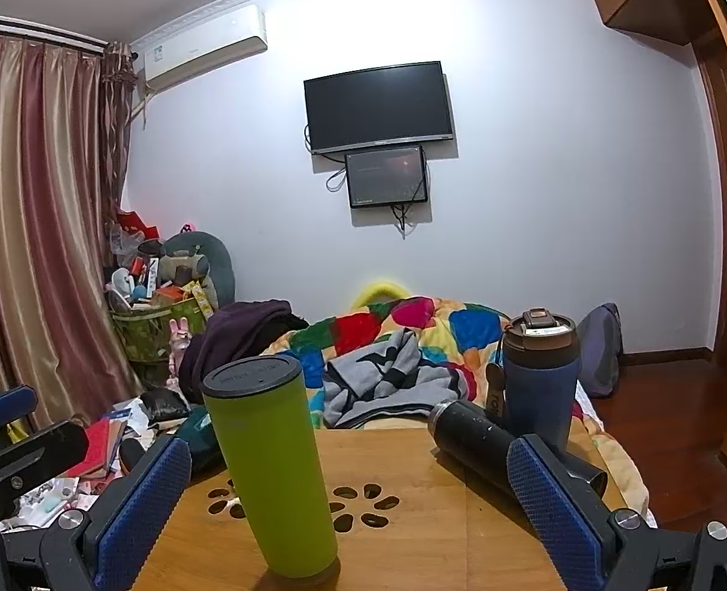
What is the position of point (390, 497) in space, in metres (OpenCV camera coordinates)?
(0.029, 0.201, 0.338)

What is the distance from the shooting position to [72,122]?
5.246 ft

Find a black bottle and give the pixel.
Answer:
(501, 453)

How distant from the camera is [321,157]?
1962 mm

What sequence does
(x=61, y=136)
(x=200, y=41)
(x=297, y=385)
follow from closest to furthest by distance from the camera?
(x=297, y=385) < (x=61, y=136) < (x=200, y=41)

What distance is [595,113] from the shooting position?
1.619m

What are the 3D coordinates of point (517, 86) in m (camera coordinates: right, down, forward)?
(0.826, -1.135, 1.682)

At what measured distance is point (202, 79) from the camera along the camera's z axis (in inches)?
77.39

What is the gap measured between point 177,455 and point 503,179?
200.4 cm

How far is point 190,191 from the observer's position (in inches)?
83.67

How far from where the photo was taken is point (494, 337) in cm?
98.3

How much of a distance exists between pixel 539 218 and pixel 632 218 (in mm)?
604

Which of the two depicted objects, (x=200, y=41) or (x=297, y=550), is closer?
(x=297, y=550)

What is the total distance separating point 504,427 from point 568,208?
183.6 cm

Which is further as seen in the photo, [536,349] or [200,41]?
[200,41]

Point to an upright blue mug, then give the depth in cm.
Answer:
(541, 380), 32.4 cm

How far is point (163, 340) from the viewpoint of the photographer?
1803 millimetres

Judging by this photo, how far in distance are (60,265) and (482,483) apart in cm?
210.8

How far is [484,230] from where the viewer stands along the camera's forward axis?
74.56 inches
